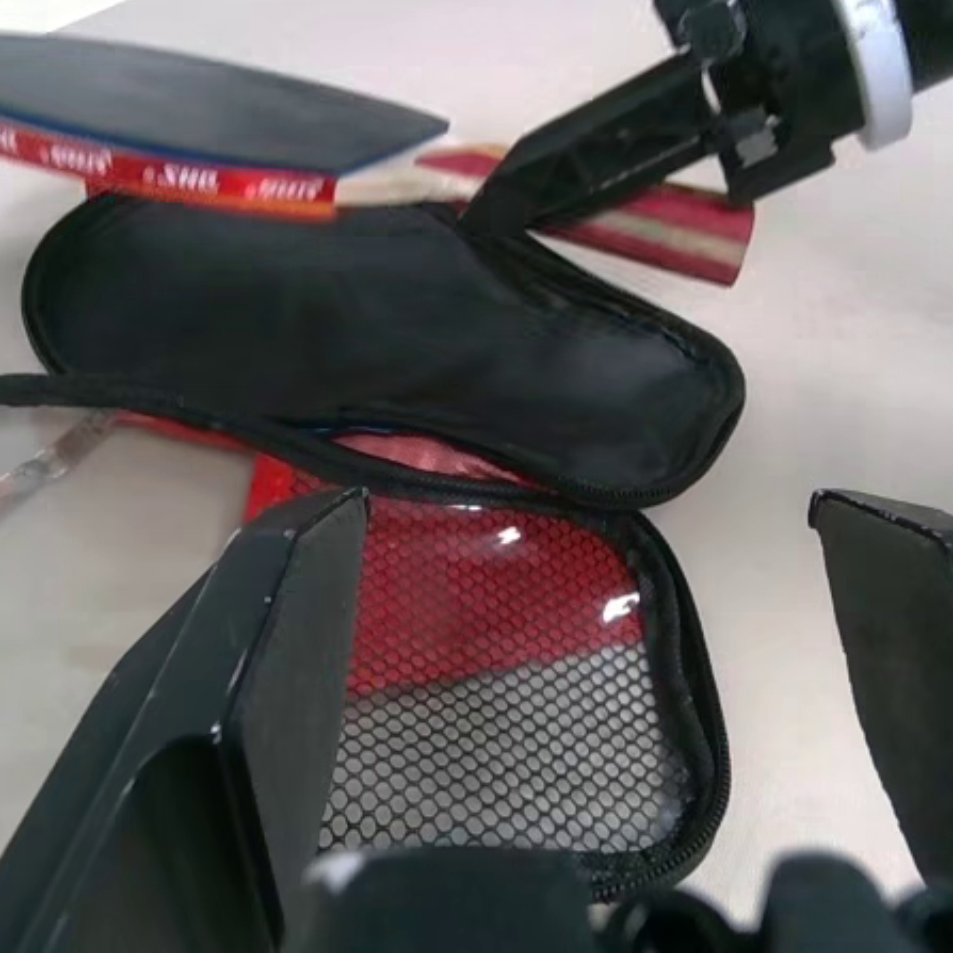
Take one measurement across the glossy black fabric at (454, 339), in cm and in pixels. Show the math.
Physical size ≈ 26.1 cm
Endpoints: (45, 239), (739, 409)
Size in pixels = √((739 - 45)² + (409 - 239)²) = 715 px
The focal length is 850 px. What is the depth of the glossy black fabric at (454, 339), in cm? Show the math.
Distance = focal length × physical size / size in pixels = 850 × 26.1 / 715 = 31.0 cm
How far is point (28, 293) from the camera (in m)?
0.29
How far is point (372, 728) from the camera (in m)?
0.20
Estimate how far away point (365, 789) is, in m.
0.18
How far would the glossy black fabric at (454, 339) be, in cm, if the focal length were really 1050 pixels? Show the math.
Distance = focal length × physical size / size in pixels = 1050 × 26.1 / 715 = 38.3 cm
